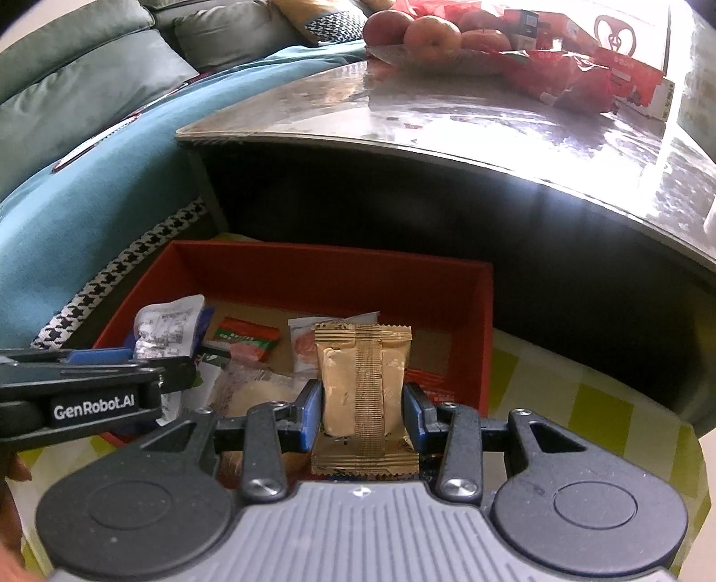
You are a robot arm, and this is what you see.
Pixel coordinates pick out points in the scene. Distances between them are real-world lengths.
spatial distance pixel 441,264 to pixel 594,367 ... 15.5 cm
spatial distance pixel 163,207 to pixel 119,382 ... 28.8 cm
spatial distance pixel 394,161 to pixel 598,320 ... 17.8 cm
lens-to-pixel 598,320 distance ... 19.2 cm
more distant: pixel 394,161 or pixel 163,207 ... Pixel 163,207
